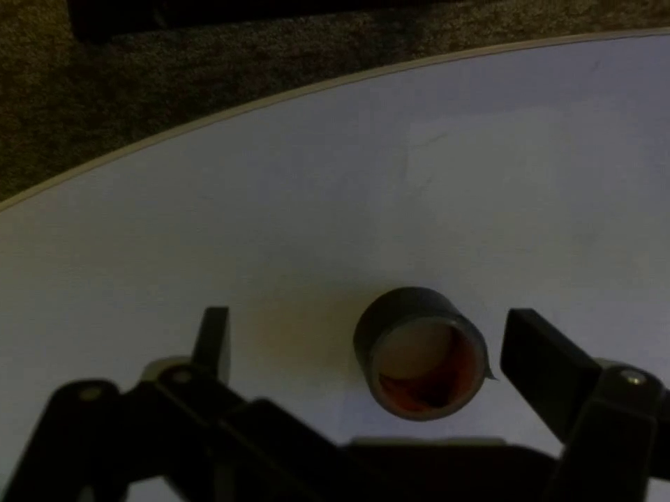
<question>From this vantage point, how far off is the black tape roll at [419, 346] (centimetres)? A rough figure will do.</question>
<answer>About 22 centimetres.</answer>
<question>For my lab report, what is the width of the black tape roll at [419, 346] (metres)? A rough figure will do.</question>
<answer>Something like 0.05 metres.</answer>
